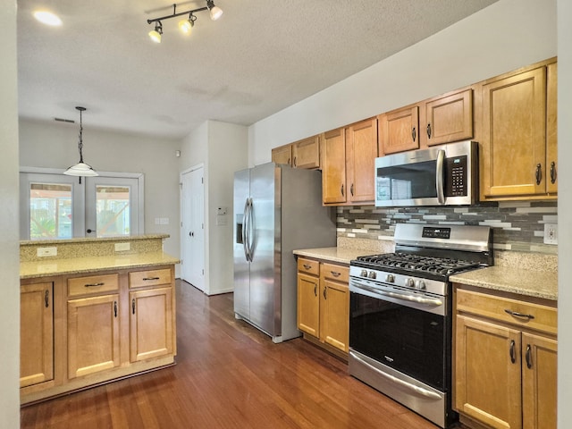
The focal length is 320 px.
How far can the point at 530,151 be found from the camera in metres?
1.81

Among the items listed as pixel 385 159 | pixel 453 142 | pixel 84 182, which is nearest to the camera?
pixel 453 142

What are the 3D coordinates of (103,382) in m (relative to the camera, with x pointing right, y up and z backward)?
(-1.39, -1.28, -2.41)

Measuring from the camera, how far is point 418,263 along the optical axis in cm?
222

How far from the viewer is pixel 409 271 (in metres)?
2.07

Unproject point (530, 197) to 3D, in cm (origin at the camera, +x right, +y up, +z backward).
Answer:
(140, 10, -181)

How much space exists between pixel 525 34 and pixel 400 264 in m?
1.69

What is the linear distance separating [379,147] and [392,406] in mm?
1940

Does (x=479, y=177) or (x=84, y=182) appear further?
(x=84, y=182)

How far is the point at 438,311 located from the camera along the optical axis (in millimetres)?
1905

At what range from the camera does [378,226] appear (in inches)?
121

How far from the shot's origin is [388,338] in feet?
7.27

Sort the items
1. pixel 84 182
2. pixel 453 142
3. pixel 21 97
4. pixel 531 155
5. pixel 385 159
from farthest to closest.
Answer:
pixel 84 182 > pixel 21 97 > pixel 385 159 > pixel 453 142 > pixel 531 155

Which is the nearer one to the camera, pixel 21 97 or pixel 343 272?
pixel 343 272

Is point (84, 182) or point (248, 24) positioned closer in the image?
point (248, 24)

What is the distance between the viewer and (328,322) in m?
2.80

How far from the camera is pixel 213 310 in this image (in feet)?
13.5

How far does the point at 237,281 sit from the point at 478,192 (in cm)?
271

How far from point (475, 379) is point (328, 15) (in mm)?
2557

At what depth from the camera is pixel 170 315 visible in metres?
2.63

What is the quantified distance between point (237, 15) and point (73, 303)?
239cm

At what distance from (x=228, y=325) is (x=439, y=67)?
10.7 ft

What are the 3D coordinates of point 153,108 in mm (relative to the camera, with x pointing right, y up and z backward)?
(-1803, 1439, -4293)
